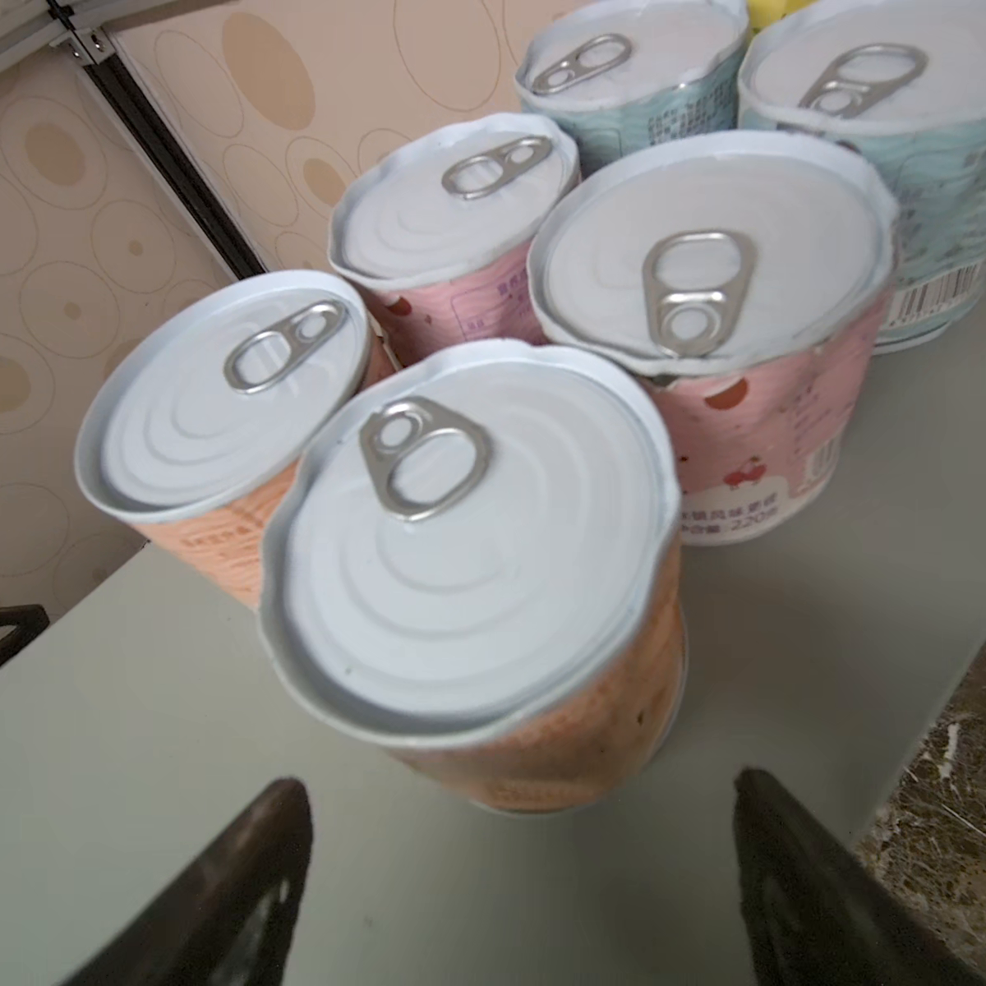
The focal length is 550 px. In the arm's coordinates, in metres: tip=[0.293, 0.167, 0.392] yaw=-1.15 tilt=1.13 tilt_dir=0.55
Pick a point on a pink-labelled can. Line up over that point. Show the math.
Pink-labelled can: pixel (710, 264)
Where the gripper would land: (514, 803)
Offset right in the picture ≈ 0.050 m
Offset up in the picture ≈ 0.086 m
Picture right, in the arm's axes = (cos(yaw), sin(yaw)) = (cos(-1.15), sin(-1.15)) = (0.408, -0.913)
Picture up, in the arm's axes = (-sin(yaw), cos(yaw)) = (0.913, 0.408)
Move = offset right · picture right + offset up · picture up = 0.050 · (0.408, -0.913) + 0.086 · (0.913, 0.408) = (0.099, -0.011) m
New position = tip + move = (0.293, 0.167) + (0.099, -0.011) = (0.392, 0.156) m
Length of the move = √(0.099² + (-0.011)²) = 0.100 m
Lined up to begin with (within 0.02 m)? 0.100 ≥ 0.02, so no
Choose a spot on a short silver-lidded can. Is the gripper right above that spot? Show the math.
Short silver-lidded can: pixel (628, 70)
Where the gripper would land: (514, 803)
Offset right in the picture ≈ 0.046 m
Offset up in the picture ≈ 0.181 m
Picture right, in the arm's axes = (cos(yaw), sin(yaw)) = (cos(-1.15), sin(-1.15)) = (0.408, -0.913)
Picture up, in the arm's axes = (-sin(yaw), cos(yaw)) = (0.913, 0.408)
Move = offset right · picture right + offset up · picture up = 0.046 · (0.408, -0.913) + 0.181 · (0.913, 0.408) = (0.184, 0.032) m
New position = tip + move = (0.293, 0.167) + (0.184, 0.032) = (0.477, 0.199) m
Length of the move = √(0.184² + 0.032²) = 0.187 m
Lined up (within 0.02 m)? 0.187 ≥ 0.02, so no
